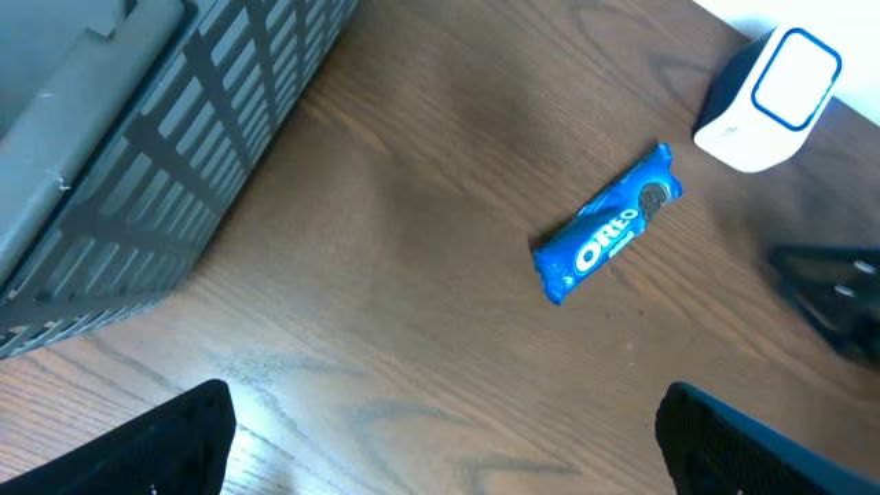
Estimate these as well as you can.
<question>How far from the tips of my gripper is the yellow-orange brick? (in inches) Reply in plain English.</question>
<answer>I can't spot any yellow-orange brick.</answer>
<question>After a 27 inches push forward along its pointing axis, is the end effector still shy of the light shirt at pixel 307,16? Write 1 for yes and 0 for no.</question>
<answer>I don't see a light shirt.</answer>
